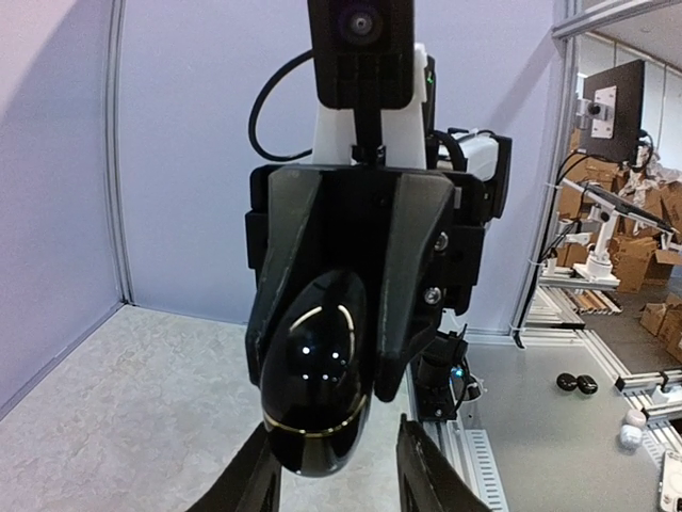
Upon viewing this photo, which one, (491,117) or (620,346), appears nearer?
(491,117)

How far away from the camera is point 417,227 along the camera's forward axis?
0.10m

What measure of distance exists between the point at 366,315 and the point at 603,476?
2.116 feet

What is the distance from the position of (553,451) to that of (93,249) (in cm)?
104.4

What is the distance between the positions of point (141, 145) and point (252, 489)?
2.863ft

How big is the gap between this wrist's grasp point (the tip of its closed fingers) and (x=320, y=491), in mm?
431

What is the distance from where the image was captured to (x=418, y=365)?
0.68 meters

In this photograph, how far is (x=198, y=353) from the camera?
2.259 ft

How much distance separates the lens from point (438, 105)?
679 millimetres

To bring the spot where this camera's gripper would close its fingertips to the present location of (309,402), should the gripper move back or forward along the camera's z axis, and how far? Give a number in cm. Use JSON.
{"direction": "back", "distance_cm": 2.8}

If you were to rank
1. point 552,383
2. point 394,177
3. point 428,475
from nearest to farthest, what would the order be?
point 428,475 < point 394,177 < point 552,383

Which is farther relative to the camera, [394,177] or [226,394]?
[226,394]

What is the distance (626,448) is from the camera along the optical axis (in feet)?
1.48

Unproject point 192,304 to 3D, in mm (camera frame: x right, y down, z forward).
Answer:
(-376, 138, 881)

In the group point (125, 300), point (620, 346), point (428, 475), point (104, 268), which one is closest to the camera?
point (428, 475)

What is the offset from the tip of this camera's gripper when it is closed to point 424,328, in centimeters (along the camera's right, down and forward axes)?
(3.1, -2.5, 3.4)

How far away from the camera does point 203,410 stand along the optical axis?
54.4cm

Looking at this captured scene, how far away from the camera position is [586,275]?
3.764 feet

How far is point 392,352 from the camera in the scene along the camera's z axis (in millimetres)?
75

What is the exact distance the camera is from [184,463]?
0.43 m

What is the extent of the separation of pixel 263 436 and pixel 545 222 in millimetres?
800

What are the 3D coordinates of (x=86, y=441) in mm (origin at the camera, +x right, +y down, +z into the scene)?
(-397, 300, 425)

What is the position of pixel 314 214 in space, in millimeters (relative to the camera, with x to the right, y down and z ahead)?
(-8, -12, 121)

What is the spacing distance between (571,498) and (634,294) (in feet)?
12.37

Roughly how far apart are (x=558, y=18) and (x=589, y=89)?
19.3 cm

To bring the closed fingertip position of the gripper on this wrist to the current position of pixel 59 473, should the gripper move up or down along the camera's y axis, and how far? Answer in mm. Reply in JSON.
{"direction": "down", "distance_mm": 272}

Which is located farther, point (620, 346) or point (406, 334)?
point (620, 346)
